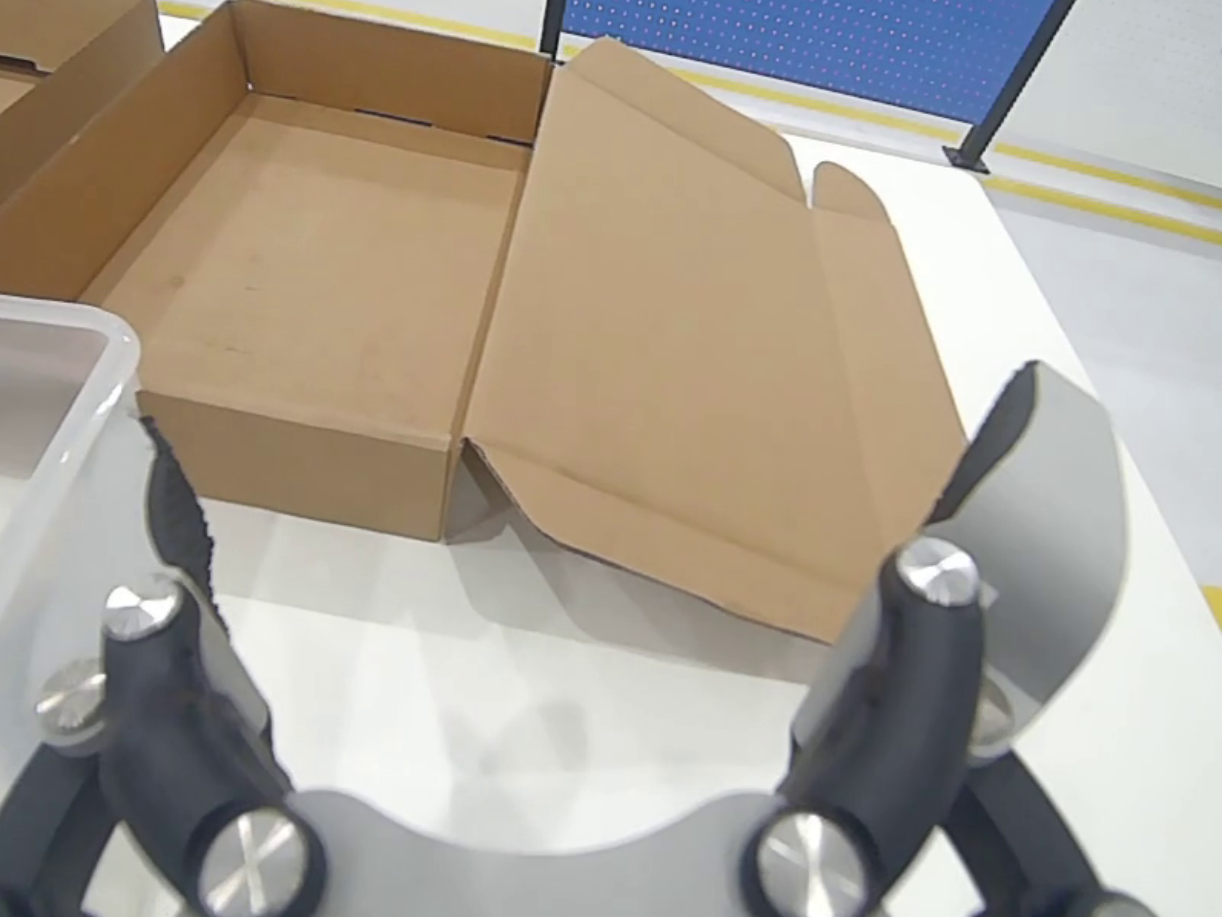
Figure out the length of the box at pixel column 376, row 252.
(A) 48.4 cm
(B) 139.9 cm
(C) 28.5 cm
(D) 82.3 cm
A
